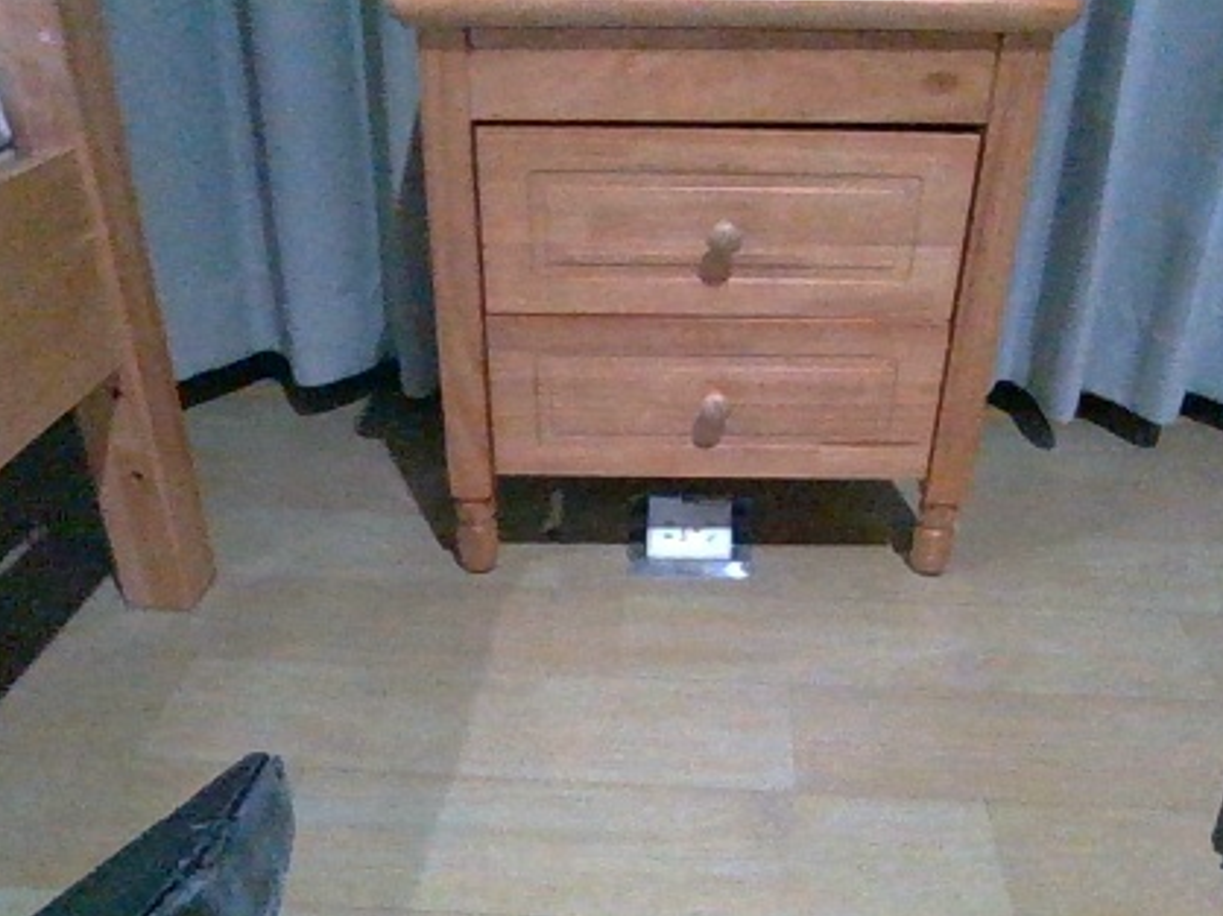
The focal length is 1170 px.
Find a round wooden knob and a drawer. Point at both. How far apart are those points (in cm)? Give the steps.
Round wooden knob: pixel (709, 428), depth ≈ 94.3 cm
Drawer: pixel (610, 220), depth ≈ 86.4 cm
Difference in the image plane ≈ 16.5 cm
Depth difference = 94.3 − 86.4 = 7.9 cm
Straight-line distance = √(difference in the image plane² + depth difference²) = √(16.5² + 7.9²) = 18.3 cm
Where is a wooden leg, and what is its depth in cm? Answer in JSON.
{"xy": [475, 513], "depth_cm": 100.6}
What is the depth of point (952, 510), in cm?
101.2
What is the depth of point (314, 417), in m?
1.350
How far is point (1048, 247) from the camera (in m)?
1.169
